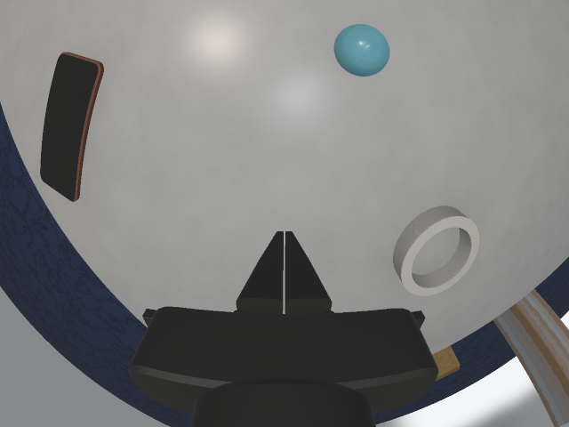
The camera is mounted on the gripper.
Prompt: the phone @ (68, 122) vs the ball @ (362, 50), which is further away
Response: phone

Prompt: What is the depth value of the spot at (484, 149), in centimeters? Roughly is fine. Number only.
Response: 18

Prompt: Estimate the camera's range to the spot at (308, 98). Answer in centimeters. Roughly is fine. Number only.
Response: 17

